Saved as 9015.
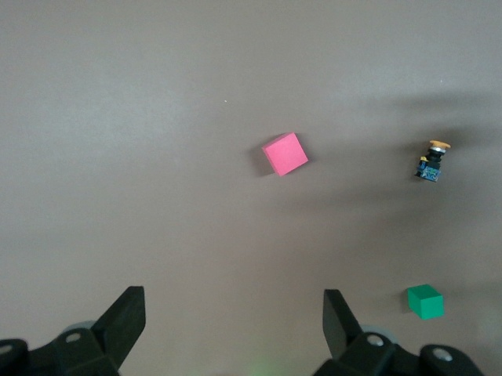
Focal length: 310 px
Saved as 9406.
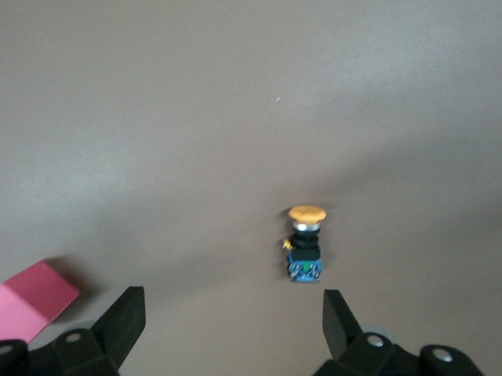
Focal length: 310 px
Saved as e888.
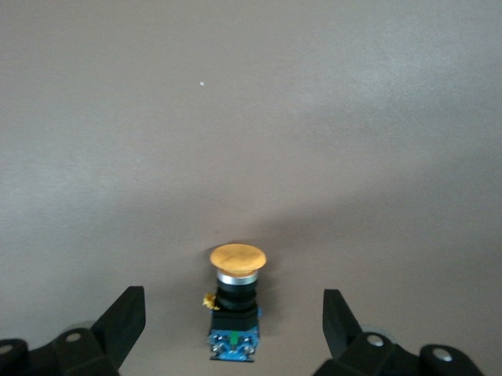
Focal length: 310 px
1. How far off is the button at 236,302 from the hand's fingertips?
4.7 centimetres
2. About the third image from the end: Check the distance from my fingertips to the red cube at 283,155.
41.1 centimetres
